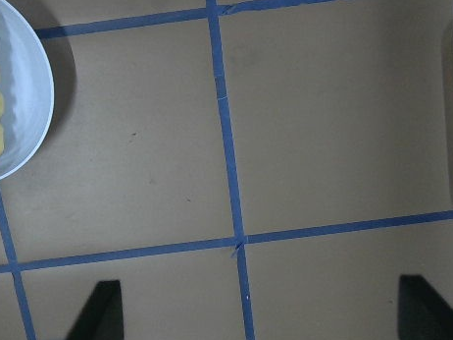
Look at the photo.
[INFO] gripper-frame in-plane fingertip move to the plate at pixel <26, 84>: 20.5 cm to the left and 6.4 cm up
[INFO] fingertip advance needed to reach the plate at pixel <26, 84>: 29.3 cm
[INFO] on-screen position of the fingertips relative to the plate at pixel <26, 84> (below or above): below
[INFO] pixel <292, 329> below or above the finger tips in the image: below
